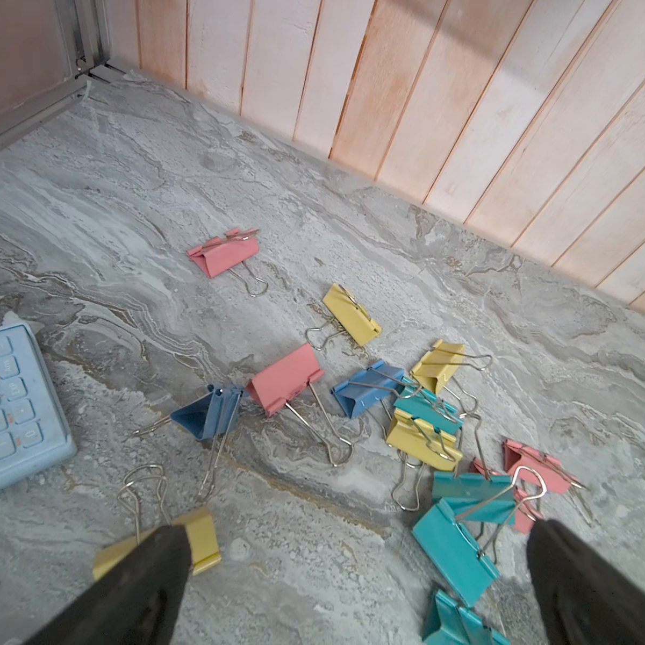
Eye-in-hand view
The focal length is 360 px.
If y coordinates were measured upward from the bottom edge of the photo, which of the teal clip near (454, 625) or the yellow binder clip near (347, 310) would have the smaller y?
The teal clip.
Dragging the teal clip near (454, 625) to the left in the image: away from the centre or toward the centre?
Toward the centre.
Which is nearer to bumping into the bottom border of the picture: the yellow binder clip near (347, 310) or the teal clip near (454, 625)?
The teal clip.
Viewing the camera frame through a mirror by mistake, on which side of the gripper would the teal clip near (454, 625) seem to be, right or left?
Left.
With one ping from a sonar on the camera, would it pick up the echo off the yellow binder clip near (347, 310) before the one off the teal clip near (454, 625)?
No.
